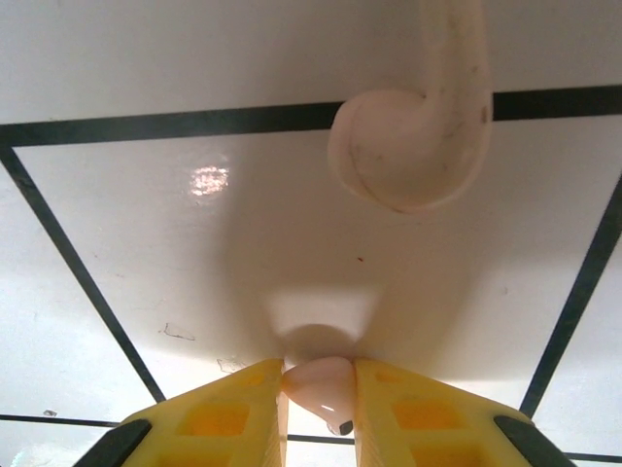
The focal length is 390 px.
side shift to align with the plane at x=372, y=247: No plane in this image
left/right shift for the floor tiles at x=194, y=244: 2.4 cm to the left
